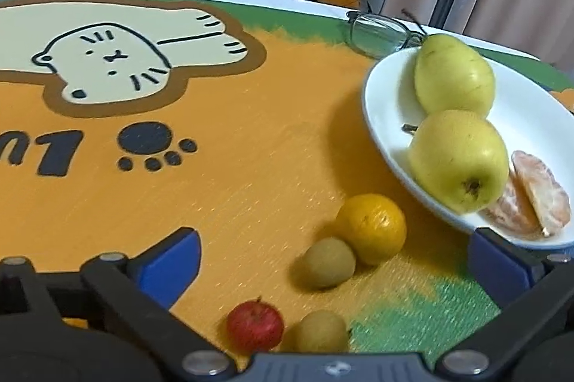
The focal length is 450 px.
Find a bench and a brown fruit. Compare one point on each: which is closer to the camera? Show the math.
Bench: pixel (251, 111), depth ≈ 32.0 cm
Brown fruit: pixel (330, 262), depth ≈ 21.9 cm
Compare the depths: 21.9 < 32.0
Closer: brown fruit
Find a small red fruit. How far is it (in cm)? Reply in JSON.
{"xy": [255, 324], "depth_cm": 18.4}
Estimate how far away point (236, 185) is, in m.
0.27
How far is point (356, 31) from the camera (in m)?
0.44
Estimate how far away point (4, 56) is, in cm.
29.4
